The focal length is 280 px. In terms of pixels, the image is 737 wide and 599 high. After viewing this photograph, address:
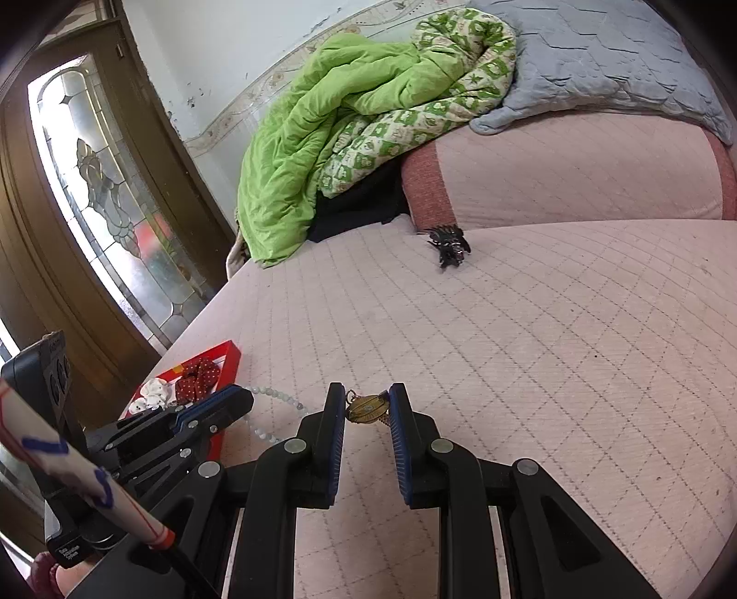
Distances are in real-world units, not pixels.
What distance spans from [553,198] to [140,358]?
1254 millimetres

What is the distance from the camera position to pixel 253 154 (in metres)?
0.655

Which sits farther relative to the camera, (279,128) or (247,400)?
(279,128)

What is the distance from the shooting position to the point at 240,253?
2.770ft

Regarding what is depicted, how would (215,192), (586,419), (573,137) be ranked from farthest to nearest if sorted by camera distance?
(215,192) → (573,137) → (586,419)

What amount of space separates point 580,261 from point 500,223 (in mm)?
201

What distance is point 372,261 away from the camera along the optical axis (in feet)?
1.615

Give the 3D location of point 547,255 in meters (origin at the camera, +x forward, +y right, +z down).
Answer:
(0.314, 0.247, -0.084)

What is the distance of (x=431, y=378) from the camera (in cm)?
25.5

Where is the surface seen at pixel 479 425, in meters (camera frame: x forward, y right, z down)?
(0.199, 0.092, 0.084)

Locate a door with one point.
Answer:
(101, 194)

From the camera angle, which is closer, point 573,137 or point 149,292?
point 573,137

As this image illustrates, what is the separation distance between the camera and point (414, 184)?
505 millimetres

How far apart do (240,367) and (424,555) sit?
0.352 m

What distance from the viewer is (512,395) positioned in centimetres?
20.6

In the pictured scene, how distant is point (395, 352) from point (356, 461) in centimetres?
12.5

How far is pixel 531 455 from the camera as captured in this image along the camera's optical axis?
6.33 inches

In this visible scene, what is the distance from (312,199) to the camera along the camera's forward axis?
0.649 m
